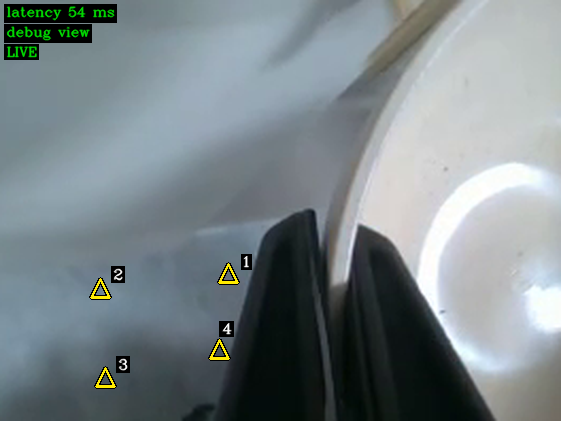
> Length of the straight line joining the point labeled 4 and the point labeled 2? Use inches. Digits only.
6.2
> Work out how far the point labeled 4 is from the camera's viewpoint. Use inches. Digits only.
32.2
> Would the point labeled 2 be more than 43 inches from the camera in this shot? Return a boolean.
false
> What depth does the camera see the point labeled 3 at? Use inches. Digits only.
29.6
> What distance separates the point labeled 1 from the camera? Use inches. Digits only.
33.5
